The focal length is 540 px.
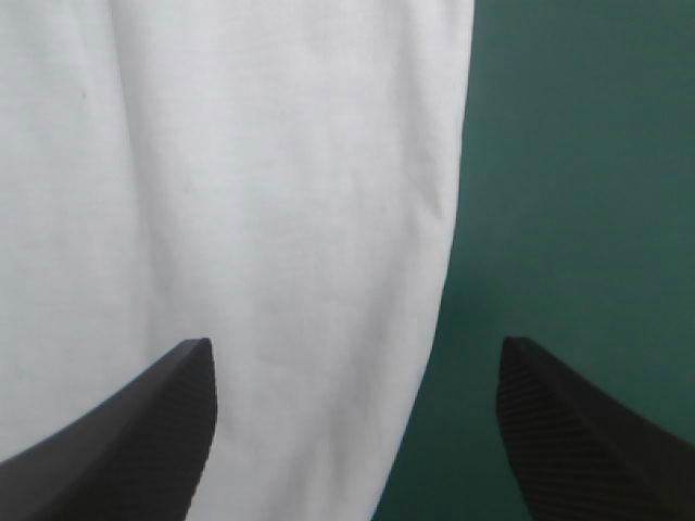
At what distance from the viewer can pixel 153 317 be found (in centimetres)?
20.8

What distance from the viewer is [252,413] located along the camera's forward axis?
20.8 cm

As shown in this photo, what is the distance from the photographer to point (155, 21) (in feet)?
0.670

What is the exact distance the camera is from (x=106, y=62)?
0.675 ft

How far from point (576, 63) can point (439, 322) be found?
10.8 centimetres

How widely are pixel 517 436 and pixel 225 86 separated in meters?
0.158

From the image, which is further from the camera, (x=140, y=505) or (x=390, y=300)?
(x=390, y=300)

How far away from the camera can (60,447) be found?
77 millimetres

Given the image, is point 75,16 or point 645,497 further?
point 75,16

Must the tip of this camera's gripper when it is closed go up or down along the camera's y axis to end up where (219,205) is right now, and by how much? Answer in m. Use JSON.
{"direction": "up", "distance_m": 0.044}

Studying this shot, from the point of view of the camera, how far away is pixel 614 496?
7.3 centimetres

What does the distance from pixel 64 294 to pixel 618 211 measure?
8.31 inches

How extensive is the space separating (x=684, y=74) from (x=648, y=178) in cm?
4.0

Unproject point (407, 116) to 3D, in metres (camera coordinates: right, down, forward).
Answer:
(0.023, -0.045, 0.201)

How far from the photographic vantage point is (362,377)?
20.5cm

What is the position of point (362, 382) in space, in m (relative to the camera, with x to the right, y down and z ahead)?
(0.006, 0.056, 0.206)

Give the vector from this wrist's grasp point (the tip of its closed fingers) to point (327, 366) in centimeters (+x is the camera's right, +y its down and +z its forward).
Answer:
(-0.9, 1.8, 8.4)

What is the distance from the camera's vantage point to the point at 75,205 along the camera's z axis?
0.681 feet

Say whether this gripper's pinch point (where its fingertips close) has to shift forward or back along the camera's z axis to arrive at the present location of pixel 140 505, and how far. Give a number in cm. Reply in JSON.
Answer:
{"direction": "back", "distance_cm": 3.8}

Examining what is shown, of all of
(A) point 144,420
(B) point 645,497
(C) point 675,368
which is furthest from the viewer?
(C) point 675,368

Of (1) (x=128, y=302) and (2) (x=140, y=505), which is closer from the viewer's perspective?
(2) (x=140, y=505)

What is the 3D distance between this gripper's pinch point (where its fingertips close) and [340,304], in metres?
0.083

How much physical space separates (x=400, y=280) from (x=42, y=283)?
5.41 inches

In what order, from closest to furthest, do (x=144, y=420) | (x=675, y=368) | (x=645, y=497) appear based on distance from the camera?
(x=645, y=497) → (x=144, y=420) → (x=675, y=368)

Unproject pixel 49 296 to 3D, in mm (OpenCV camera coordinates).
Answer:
(-114, 24, 209)

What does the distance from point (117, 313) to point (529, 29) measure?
18.8cm

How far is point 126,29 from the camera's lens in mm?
205
